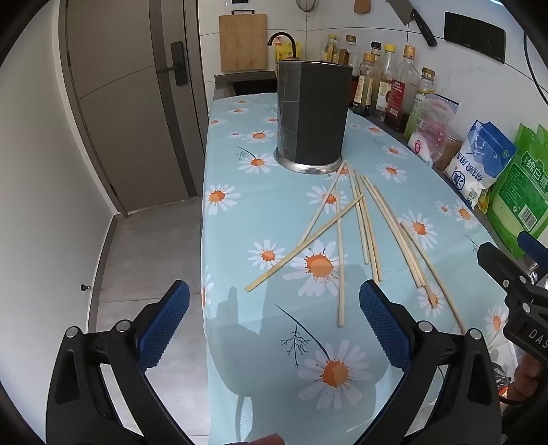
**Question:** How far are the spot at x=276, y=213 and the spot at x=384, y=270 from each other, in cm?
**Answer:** 14.1 cm.

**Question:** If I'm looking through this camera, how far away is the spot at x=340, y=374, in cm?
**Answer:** 13.0 cm.

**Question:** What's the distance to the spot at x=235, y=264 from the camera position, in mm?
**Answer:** 206 mm.

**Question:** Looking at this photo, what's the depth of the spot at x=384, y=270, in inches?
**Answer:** 7.7 in.

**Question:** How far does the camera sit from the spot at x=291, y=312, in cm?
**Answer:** 17.2 cm.

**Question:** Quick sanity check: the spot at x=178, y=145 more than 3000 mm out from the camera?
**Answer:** No.

